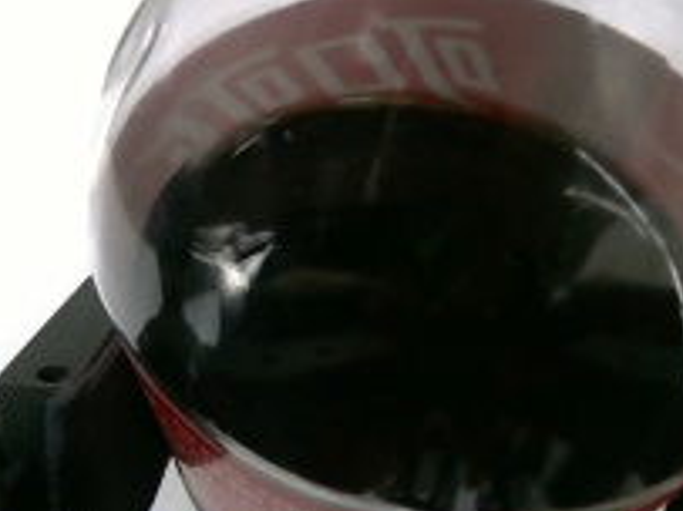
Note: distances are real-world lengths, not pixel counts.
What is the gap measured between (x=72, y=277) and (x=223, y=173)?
17.1cm

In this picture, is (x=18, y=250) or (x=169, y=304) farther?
(x=18, y=250)

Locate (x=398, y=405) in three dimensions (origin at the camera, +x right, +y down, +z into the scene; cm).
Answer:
(0.5, 1.3, 6.3)

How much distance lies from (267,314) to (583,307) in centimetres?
2.8

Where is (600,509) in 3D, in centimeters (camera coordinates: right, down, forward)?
(2.3, 2.3, 6.4)

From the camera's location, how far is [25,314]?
0.710 feet

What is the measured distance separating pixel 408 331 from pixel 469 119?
0.022 m

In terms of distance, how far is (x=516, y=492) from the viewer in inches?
2.47

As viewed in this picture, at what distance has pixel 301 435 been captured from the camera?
64 millimetres

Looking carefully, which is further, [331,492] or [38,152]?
[38,152]

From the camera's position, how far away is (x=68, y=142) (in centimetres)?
26.0

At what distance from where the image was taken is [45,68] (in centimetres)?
28.4

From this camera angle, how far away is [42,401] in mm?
75

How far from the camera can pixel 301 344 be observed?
0.212 ft

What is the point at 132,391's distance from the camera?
3.44 inches

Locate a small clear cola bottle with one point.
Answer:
[435, 307]

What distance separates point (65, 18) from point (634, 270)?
290mm
